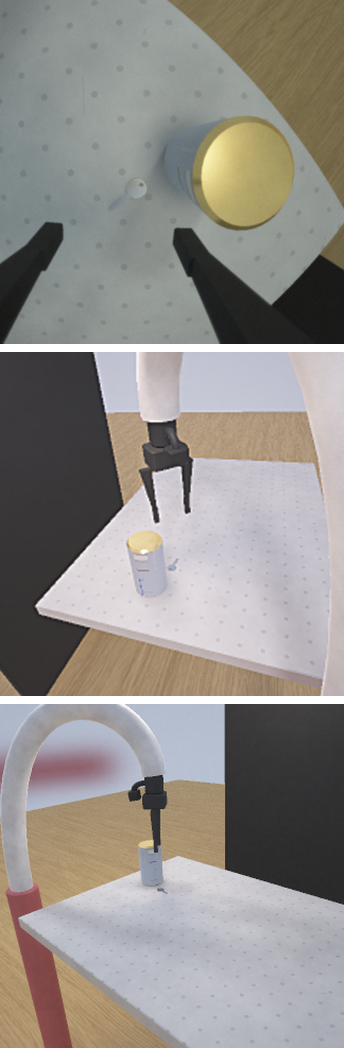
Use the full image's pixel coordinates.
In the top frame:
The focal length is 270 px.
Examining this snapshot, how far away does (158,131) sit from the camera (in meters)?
0.257

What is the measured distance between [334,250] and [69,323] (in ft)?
4.131

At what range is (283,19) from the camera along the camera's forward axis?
0.940 m

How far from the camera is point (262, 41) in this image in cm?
93.4

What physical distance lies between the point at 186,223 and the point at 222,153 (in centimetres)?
14.4

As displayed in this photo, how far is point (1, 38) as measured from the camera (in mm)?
218

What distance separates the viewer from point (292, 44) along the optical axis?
95.7 cm

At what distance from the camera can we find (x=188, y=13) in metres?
0.876

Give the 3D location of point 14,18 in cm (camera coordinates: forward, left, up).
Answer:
(21.7, 16.0, 16.7)

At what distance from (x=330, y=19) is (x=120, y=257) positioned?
1350 mm

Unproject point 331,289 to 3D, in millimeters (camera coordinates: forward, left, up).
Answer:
(509, -380, -263)

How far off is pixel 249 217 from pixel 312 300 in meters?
0.553

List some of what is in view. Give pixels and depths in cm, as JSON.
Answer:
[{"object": "key", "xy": [131, 192], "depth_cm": 25.6}, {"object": "can", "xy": [233, 170], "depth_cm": 14.4}]

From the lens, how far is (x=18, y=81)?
0.227m

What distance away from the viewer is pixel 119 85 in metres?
0.245
